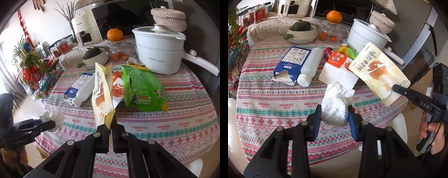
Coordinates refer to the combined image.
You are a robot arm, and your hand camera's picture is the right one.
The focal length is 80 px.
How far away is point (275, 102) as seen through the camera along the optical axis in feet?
0.60

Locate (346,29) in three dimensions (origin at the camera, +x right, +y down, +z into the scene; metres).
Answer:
(0.064, -0.310, 0.380)

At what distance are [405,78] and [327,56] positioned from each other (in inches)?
10.70

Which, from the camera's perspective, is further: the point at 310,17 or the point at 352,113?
the point at 310,17

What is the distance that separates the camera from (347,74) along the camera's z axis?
27.0 cm

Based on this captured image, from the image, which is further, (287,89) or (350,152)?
(350,152)

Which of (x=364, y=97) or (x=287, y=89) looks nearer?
(x=287, y=89)

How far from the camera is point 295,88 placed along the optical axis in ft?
0.75

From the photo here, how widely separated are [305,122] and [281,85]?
0.20 m

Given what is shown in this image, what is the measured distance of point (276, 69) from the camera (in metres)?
0.22

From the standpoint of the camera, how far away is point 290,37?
11.76 inches

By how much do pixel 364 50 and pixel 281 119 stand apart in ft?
0.86

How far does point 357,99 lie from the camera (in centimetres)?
27.6

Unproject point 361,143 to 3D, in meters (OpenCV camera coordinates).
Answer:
(0.081, 0.174, 0.202)

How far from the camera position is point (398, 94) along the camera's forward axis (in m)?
0.16

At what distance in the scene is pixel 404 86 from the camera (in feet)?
0.49

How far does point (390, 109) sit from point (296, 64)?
40.3cm
